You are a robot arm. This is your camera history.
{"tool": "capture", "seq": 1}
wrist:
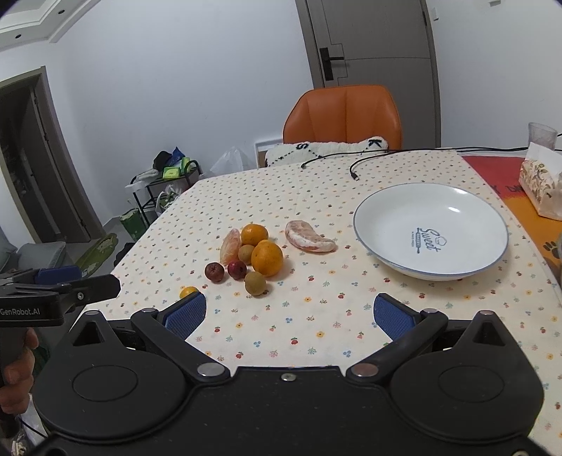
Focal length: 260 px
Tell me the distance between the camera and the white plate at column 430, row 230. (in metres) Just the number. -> 0.32
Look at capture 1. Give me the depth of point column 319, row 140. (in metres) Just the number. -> 1.00
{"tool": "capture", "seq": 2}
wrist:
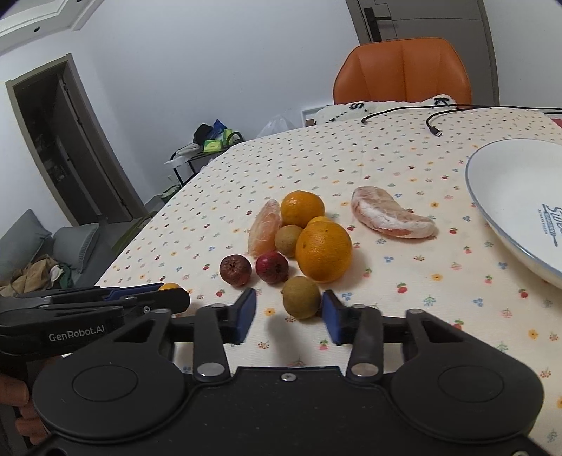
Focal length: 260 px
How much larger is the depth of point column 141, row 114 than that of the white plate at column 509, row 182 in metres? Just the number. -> 1.77
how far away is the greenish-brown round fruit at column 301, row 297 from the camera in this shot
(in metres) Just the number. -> 0.15
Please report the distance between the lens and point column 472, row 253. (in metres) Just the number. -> 0.16
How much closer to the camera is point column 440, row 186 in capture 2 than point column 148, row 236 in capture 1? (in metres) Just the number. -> 0.26
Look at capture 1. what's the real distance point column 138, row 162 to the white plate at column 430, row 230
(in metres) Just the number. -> 2.39
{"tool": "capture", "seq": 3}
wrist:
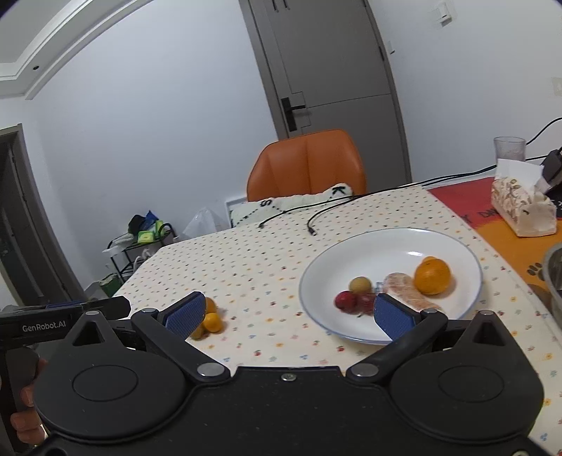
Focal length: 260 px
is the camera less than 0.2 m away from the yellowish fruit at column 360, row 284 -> no
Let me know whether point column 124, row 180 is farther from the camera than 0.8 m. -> yes
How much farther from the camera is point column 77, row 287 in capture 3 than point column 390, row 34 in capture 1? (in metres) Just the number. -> 0.78
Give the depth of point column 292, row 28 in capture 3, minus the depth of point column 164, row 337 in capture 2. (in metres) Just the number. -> 1.30
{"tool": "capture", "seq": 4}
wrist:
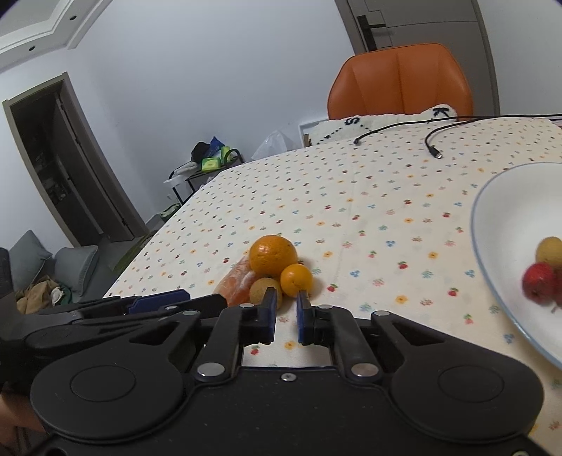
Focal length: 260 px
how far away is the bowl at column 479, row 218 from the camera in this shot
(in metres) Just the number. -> 0.14
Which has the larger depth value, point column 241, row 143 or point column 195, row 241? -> point column 241, row 143
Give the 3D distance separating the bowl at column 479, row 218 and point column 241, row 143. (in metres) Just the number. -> 1.88
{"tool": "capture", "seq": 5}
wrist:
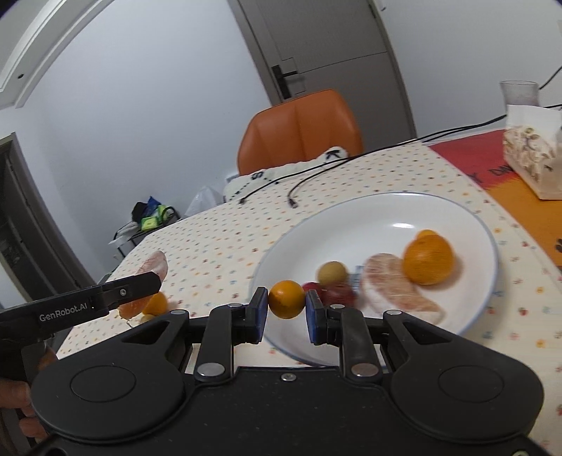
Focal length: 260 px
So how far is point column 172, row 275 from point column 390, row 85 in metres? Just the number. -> 1.68
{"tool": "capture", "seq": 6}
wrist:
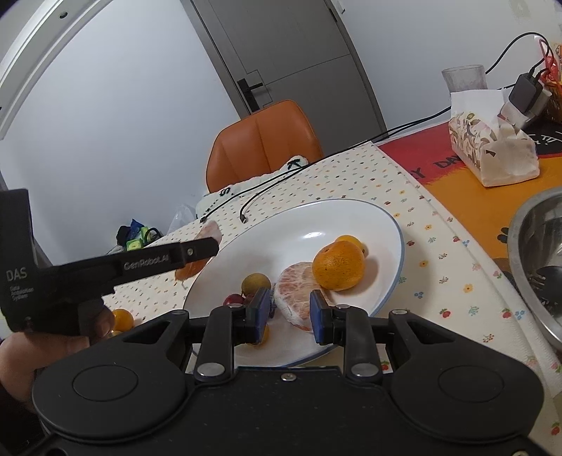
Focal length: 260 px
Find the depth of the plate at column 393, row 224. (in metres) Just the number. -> 0.20
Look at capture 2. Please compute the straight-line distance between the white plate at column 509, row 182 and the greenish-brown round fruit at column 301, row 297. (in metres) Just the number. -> 0.22
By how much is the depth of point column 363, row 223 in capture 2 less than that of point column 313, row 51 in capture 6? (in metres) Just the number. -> 1.15
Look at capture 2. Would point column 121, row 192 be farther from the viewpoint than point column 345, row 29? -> yes
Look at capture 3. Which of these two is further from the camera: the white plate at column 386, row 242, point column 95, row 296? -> point column 95, row 296
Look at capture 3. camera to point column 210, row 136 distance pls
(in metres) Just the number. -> 1.70
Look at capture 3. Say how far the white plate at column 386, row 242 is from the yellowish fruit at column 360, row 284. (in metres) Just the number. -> 0.09
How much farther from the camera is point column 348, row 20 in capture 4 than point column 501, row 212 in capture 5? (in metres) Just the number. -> 0.90
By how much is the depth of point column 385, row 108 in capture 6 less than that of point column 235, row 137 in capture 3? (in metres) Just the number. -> 0.25
